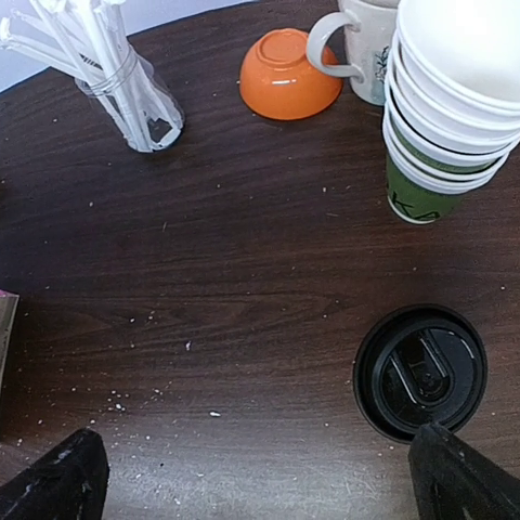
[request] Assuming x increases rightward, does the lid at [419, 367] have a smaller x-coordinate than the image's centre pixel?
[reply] no
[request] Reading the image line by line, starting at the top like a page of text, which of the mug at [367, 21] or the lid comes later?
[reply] the lid
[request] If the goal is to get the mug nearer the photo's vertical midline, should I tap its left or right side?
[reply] right
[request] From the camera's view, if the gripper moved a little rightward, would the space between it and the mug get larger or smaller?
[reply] smaller
